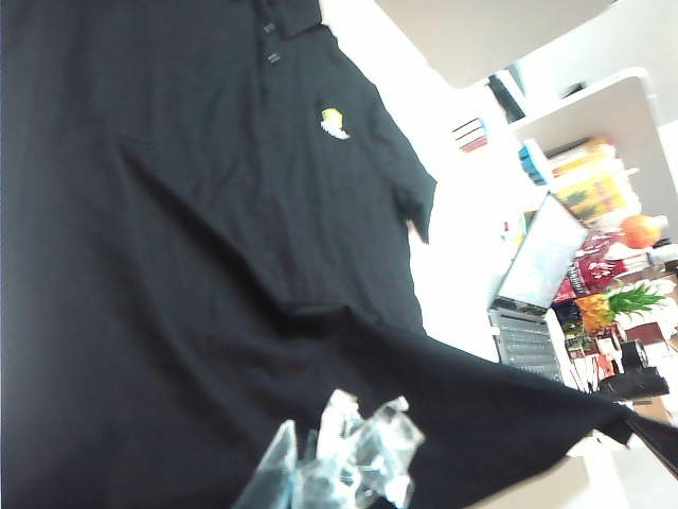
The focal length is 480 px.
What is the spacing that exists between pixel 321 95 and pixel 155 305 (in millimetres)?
355

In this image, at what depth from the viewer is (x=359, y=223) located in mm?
559

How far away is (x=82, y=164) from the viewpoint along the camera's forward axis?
30.5 centimetres

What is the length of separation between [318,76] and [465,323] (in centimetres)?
40.5

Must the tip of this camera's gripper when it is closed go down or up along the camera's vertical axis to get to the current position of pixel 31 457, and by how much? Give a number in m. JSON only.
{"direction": "down", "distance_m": 0.060}

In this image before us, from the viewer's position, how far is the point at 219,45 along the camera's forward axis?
0.451 metres

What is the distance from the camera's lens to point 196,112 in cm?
40.0

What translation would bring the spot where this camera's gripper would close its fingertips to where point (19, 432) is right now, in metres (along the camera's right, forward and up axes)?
(-0.149, 0.137, -0.047)

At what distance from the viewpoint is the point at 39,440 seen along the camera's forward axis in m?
0.238

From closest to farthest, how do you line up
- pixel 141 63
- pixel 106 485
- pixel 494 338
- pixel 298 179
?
pixel 106 485
pixel 141 63
pixel 298 179
pixel 494 338

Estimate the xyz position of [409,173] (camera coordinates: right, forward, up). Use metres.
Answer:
(0.091, 0.708, 0.122)

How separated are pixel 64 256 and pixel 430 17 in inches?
28.23

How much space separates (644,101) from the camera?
967 millimetres

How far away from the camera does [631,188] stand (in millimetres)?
1215

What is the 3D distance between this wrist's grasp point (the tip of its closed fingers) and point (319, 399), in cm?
32.6

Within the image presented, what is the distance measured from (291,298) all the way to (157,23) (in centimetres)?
25.3

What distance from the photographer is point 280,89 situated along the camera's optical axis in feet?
1.670

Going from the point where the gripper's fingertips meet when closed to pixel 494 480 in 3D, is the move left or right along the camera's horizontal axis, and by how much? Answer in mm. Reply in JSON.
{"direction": "right", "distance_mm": 132}

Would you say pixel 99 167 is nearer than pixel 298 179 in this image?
Yes

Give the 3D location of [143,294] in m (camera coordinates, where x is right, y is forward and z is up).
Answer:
(-0.131, 0.310, -0.025)

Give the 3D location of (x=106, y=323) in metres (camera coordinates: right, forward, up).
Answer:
(-0.142, 0.284, -0.040)

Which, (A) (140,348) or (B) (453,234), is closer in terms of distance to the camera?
(A) (140,348)

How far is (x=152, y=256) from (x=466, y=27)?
2.323 ft

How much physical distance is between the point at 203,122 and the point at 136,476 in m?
0.270

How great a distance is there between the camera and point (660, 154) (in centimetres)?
110.3

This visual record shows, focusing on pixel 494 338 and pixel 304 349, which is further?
pixel 494 338

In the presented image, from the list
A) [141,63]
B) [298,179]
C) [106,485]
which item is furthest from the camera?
[298,179]
